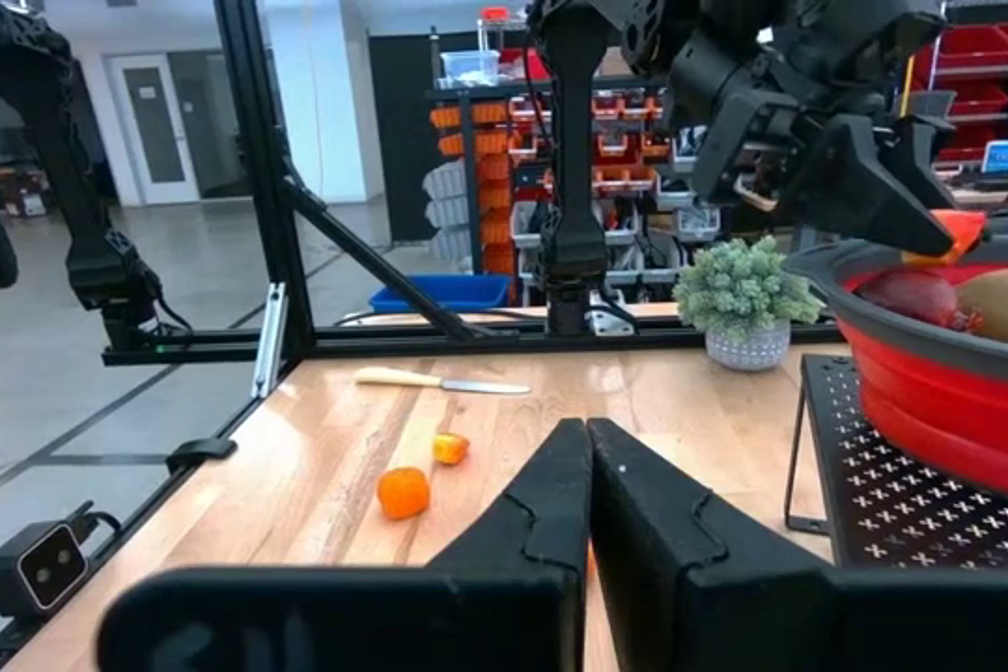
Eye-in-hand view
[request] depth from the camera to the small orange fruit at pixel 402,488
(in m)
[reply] Close to 0.482 m.
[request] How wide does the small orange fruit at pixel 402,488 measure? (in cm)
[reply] It measures about 4.1 cm.
